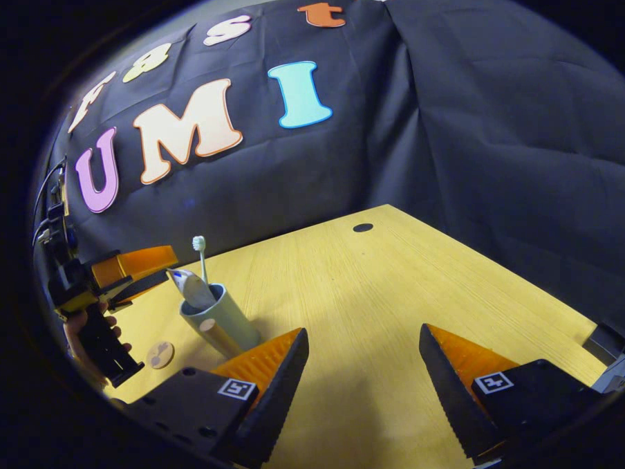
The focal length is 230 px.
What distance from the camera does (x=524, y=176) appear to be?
13.52 inches

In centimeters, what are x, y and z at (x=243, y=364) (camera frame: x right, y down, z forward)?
(-4.3, 7.9, 9.9)

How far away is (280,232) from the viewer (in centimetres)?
73.3

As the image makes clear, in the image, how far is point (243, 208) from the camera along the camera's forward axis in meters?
0.686

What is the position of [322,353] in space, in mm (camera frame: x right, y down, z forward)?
(5, 159, 230)

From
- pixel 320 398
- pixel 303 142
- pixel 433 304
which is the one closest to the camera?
pixel 320 398

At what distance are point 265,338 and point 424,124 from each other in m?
0.871

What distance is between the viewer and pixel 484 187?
1.632ft

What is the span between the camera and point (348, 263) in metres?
0.404

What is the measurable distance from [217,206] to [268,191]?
0.177m

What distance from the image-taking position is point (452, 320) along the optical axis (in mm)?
206

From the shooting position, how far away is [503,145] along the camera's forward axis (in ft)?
1.222

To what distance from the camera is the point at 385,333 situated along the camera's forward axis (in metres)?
0.230

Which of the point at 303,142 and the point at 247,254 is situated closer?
the point at 247,254

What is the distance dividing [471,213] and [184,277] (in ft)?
2.533

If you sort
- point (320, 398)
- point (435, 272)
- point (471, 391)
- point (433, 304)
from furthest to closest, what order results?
point (435, 272) > point (433, 304) > point (320, 398) > point (471, 391)

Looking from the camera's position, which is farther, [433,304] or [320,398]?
[433,304]

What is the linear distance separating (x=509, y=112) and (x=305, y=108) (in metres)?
0.617

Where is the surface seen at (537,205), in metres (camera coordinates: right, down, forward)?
(0.540, -0.088, 0.327)

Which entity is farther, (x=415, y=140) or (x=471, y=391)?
(x=415, y=140)

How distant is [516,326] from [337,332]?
22.4 centimetres

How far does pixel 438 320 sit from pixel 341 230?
1.239 feet

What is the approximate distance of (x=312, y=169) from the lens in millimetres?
688
